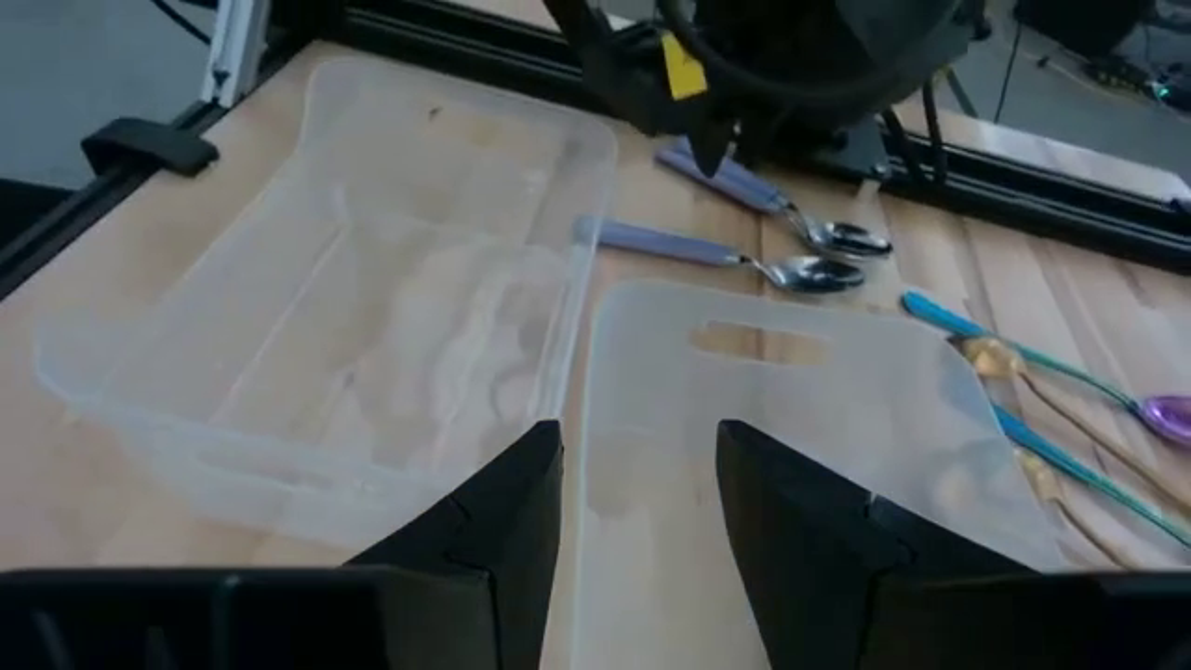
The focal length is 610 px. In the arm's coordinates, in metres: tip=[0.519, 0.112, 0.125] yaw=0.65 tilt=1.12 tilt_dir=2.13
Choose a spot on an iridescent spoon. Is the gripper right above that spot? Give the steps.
Iridescent spoon: pixel (1164, 410)
Where the gripper would land: (547, 661)
Offset right in the picture ≈ 0.354 m
Offset up in the picture ≈ 0.150 m
Picture right, in the arm's axes = (cos(yaw), sin(yaw)) = (cos(0.65), sin(0.65)) = (0.796, 0.605)
Picture up, in the arm's axes = (-sin(yaw), cos(yaw)) = (-0.605, 0.796)
Move = offset right * picture right + offset up * picture up = 0.354 * (0.796, 0.605) + 0.150 * (-0.605, 0.796) = (0.191, 0.334) m
Goal = tip + move = (0.519, 0.112) + (0.191, 0.334) = (0.710, 0.446) m
Length of the move = sqrt(0.191^2 + 0.334^2) = 0.385 m
Lined up (within 0.02 m)? 0.385 >= 0.02, so no
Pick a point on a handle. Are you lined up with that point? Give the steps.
Handle: pixel (622, 235)
Where the gripper would land: (547, 661)
Offset right in the picture ≈ 0.031 m
Offset up in the picture ≈ 0.236 m
Picture right, in the arm's axes = (cos(yaw), sin(yaw)) = (cos(0.65), sin(0.65)) = (0.796, 0.605)
Picture up, in the arm's axes = (-sin(yaw), cos(yaw)) = (-0.605, 0.796)
Move = offset right * picture right + offset up * picture up = 0.031 * (0.796, 0.605) + 0.236 * (-0.605, 0.796) = (-0.118, 0.207) m
Goal = tip + move = (0.519, 0.112) + (-0.118, 0.207) = (0.401, 0.319) m
Length of the move = sqrt((-0.118)^2 + 0.207^2) = 0.238 m
Lined up (within 0.02 m)? 0.238 >= 0.02, so no
